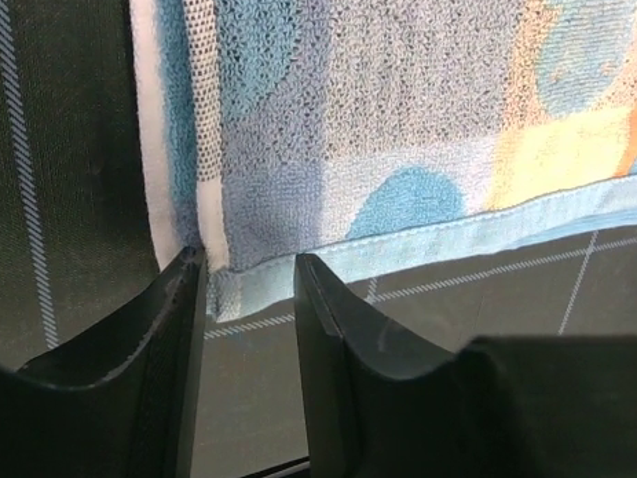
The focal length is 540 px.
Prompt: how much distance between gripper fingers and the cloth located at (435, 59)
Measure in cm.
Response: 7.7 cm

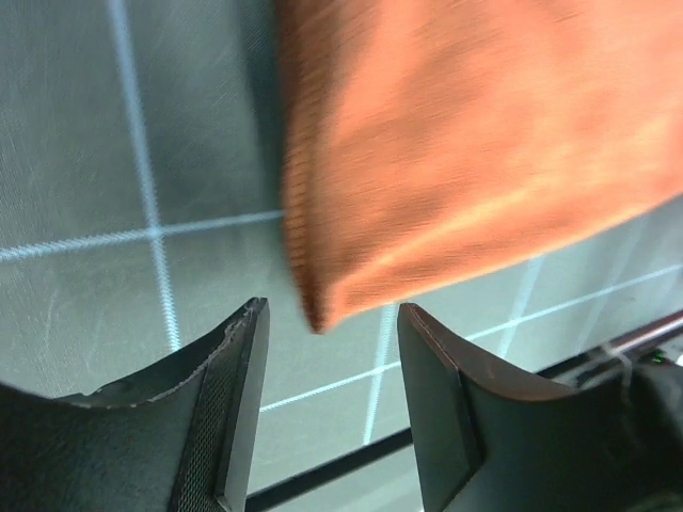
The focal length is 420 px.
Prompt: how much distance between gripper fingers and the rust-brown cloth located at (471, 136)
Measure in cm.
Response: 9.1 cm

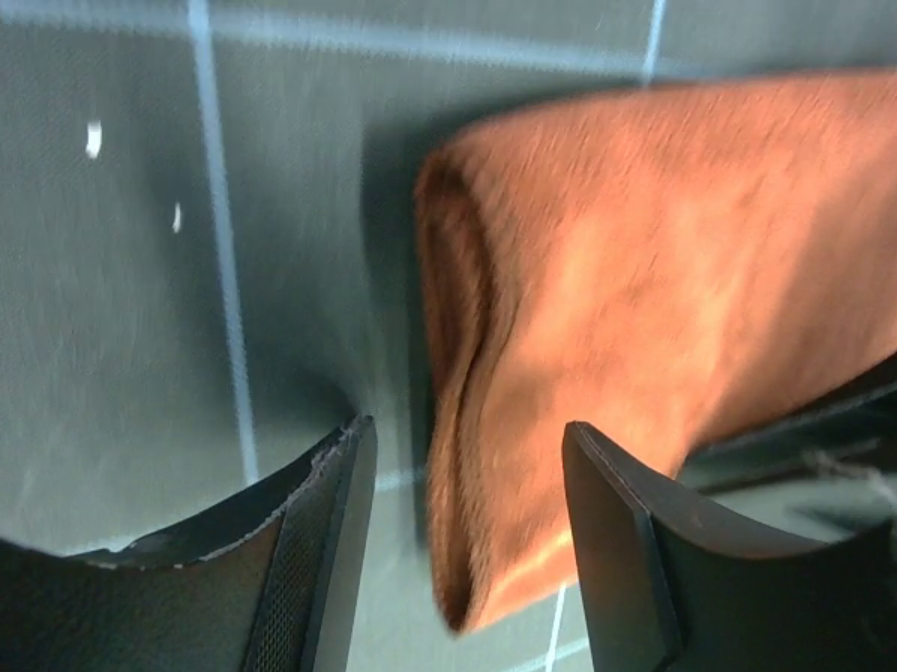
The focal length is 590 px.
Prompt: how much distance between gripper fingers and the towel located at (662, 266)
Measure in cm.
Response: 7.1 cm

